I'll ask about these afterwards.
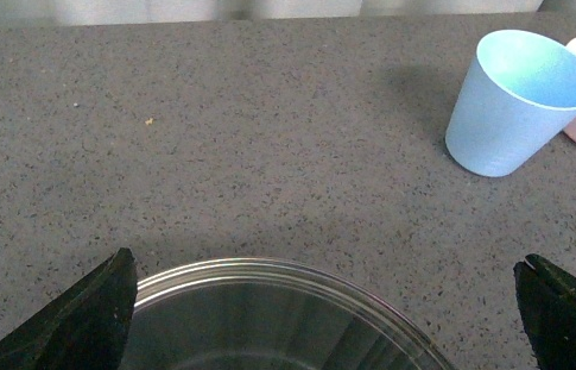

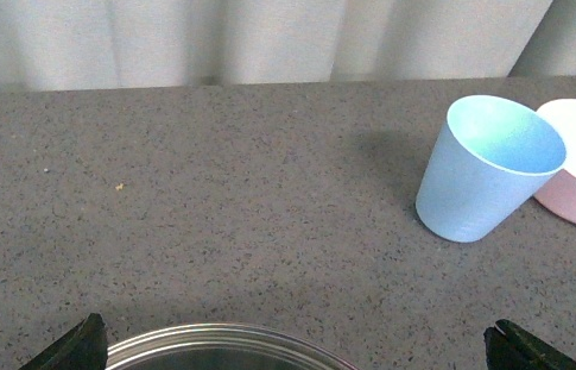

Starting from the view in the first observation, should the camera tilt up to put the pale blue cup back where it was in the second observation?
Yes.
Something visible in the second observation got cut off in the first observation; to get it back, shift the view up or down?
Up.
